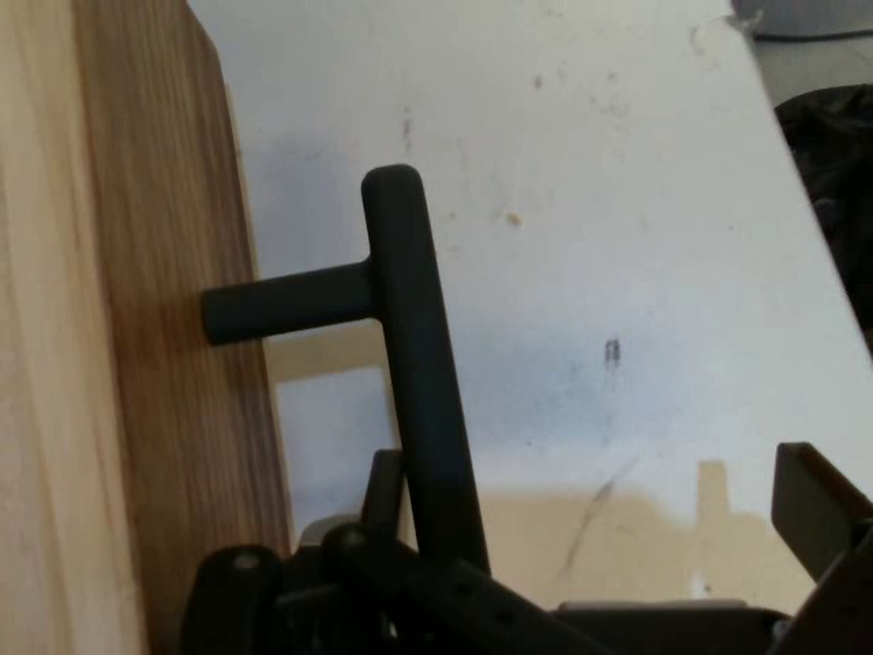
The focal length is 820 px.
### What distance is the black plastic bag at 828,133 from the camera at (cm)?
64.8

